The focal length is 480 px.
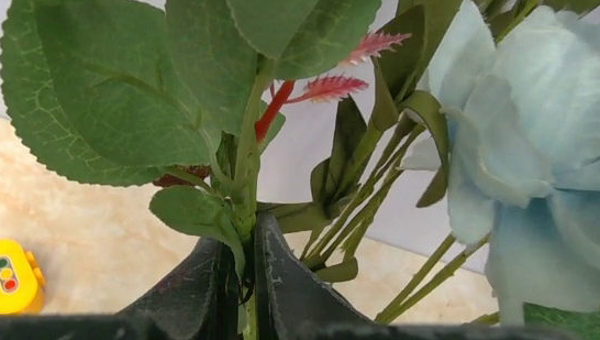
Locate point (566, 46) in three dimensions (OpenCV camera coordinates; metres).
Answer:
(0.060, -0.028, 0.112)

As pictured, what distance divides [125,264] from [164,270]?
34mm

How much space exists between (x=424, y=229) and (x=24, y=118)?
16.26 inches

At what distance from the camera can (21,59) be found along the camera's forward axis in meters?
0.08

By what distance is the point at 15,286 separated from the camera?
34.3cm

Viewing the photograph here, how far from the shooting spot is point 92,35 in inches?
3.31

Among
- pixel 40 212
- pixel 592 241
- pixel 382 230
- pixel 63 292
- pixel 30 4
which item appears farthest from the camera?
pixel 382 230

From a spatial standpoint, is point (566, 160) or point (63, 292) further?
point (63, 292)

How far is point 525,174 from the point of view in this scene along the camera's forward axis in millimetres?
115

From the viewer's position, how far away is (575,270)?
0.11 meters

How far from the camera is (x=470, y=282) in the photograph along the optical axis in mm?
485

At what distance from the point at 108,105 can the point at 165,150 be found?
0.051 ft

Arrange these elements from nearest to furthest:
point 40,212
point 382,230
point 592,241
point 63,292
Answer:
1. point 592,241
2. point 63,292
3. point 40,212
4. point 382,230

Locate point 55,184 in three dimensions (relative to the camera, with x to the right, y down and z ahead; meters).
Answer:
(-0.230, 0.014, 0.427)

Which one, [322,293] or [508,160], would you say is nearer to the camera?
[322,293]

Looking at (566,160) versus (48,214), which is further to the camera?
(48,214)

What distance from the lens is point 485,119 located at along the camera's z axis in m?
0.12

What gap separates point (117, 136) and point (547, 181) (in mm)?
95

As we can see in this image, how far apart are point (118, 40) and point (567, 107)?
0.10 metres

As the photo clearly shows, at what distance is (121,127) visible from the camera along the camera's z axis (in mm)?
92

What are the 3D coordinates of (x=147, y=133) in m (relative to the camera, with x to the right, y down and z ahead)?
(-0.032, -0.008, 0.096)

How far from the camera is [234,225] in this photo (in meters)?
0.12
